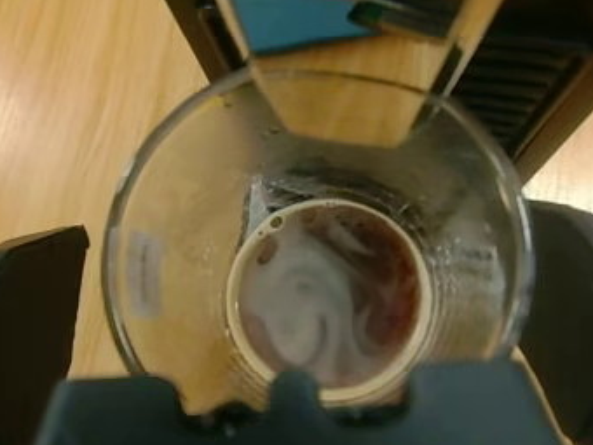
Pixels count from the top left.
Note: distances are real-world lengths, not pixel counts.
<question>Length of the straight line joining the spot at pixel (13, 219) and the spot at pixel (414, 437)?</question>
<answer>21.2cm</answer>
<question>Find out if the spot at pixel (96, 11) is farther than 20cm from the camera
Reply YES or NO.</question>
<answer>YES</answer>
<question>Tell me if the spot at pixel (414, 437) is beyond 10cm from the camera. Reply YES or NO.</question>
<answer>NO</answer>
